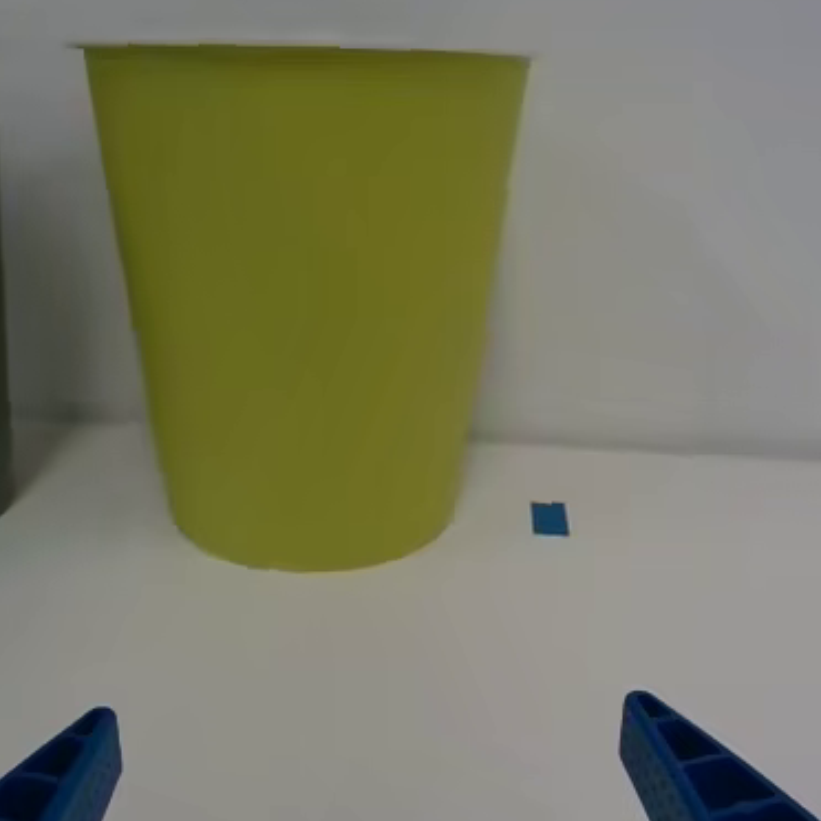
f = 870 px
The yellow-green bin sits 34.8 centimetres from the camera.
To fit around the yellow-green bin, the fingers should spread 16.3 centimetres.
